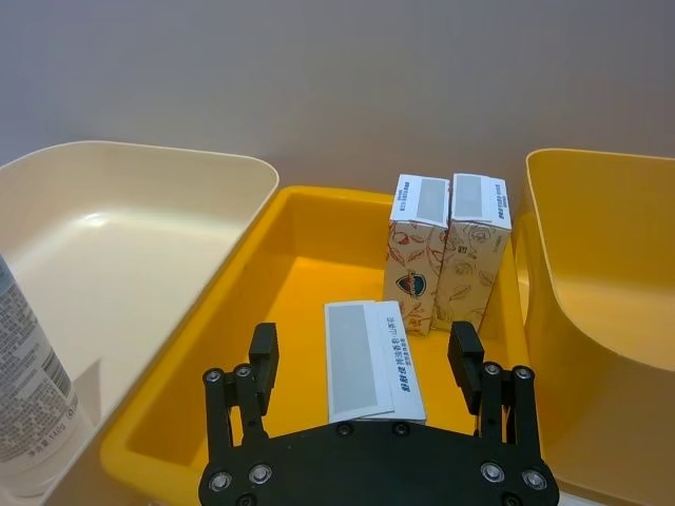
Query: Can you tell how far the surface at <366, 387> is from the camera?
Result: About 15.6 cm.
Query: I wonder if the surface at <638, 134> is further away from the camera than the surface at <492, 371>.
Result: Yes.
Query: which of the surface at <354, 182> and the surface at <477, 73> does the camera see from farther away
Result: The surface at <354, 182>.
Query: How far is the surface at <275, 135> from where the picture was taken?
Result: About 35.4 cm.
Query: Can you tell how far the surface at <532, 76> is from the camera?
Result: About 28.0 cm.
